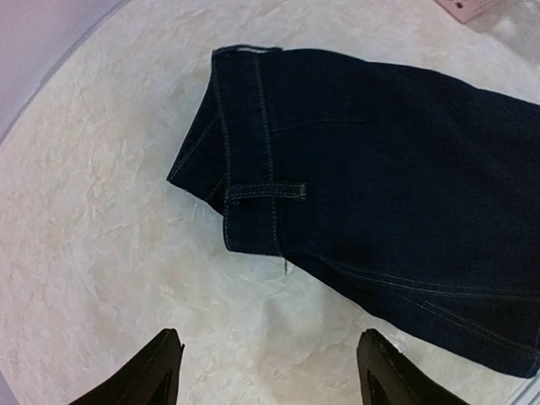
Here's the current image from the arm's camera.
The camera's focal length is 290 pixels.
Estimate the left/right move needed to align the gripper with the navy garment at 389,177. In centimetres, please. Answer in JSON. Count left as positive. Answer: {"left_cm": -9.0}
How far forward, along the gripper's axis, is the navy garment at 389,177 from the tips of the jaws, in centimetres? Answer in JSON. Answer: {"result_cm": 12.7}
